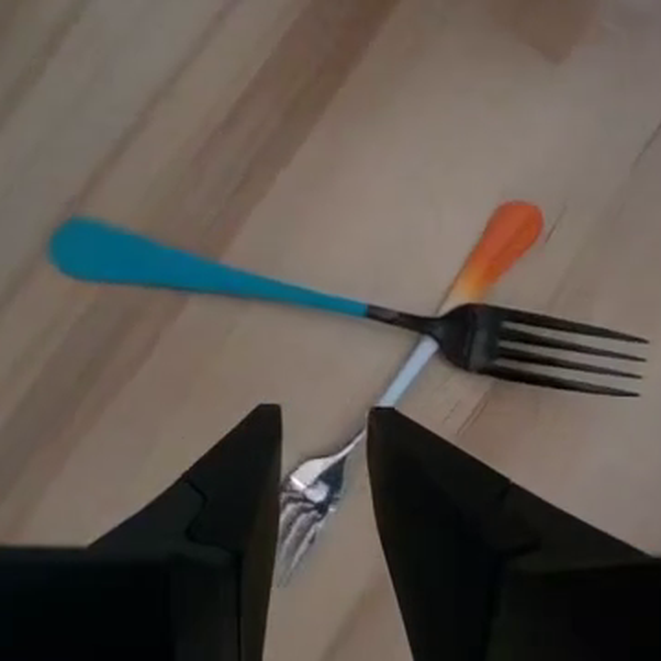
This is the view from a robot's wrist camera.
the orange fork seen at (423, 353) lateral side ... Right
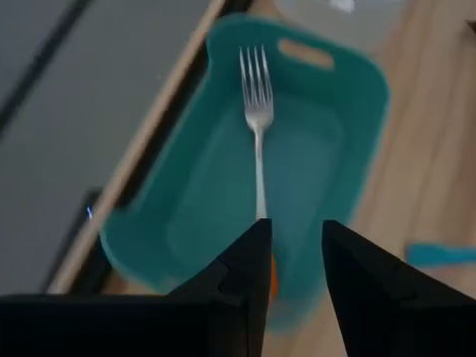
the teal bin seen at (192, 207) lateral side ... Left
